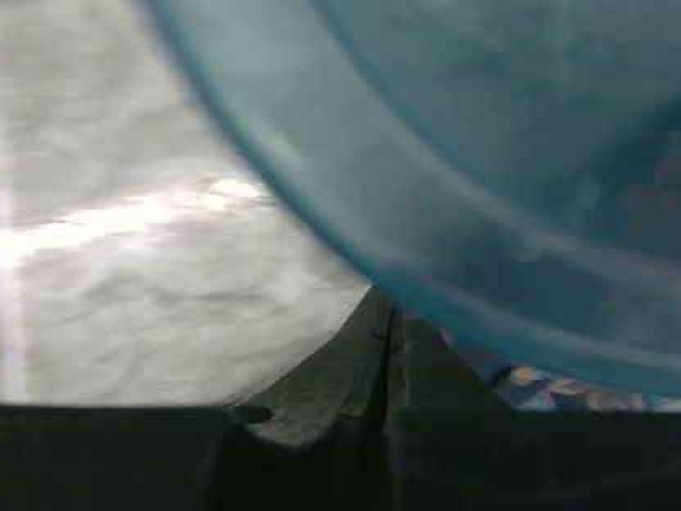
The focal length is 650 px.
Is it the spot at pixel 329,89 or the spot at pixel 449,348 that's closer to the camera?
spot at pixel 449,348
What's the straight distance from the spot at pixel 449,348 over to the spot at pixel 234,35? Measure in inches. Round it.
3
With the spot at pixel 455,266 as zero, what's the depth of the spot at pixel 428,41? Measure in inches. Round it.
-1
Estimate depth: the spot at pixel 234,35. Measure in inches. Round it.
6
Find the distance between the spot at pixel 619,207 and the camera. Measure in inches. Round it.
6
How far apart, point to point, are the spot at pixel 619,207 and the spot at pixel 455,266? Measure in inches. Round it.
2
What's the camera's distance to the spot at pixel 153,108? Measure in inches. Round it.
6
